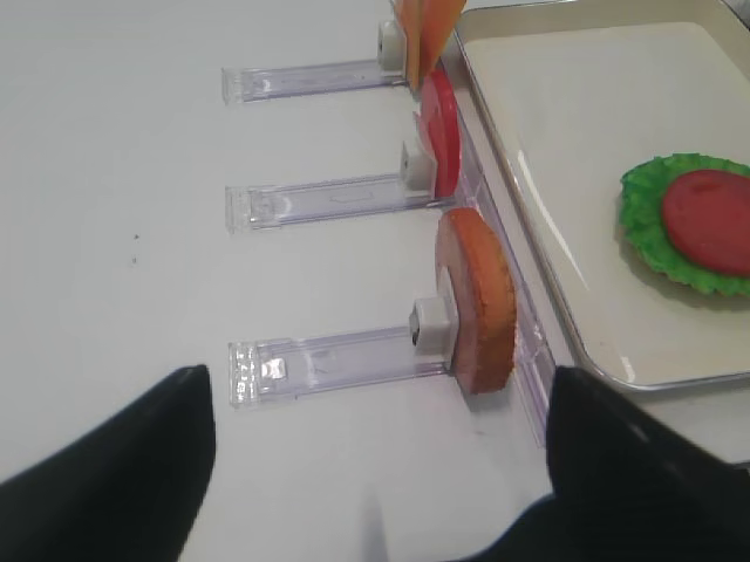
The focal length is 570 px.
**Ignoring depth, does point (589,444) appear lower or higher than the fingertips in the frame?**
lower

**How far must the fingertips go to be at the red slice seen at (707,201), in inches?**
13 in

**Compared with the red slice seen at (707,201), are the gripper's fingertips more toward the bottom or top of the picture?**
bottom

